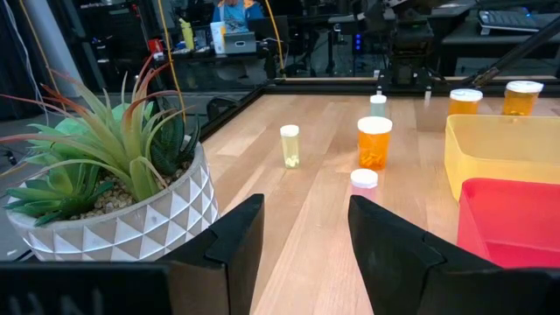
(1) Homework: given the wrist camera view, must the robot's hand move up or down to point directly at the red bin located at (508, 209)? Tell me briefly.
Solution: Should be down.
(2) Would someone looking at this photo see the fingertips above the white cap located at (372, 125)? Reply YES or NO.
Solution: NO.
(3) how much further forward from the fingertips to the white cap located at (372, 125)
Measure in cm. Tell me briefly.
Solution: 28 centimeters or so.
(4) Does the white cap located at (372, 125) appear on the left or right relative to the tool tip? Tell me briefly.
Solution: The answer is right.
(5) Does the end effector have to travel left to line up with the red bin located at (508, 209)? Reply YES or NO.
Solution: NO
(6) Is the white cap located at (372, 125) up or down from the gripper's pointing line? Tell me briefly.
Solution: You'd move down.
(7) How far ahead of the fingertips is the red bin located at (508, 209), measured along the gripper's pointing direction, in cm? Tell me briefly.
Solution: Close to 13 centimeters.
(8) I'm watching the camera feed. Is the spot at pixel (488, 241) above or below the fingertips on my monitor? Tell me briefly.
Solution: In the picture, the spot at pixel (488, 241) is below the fingertips.
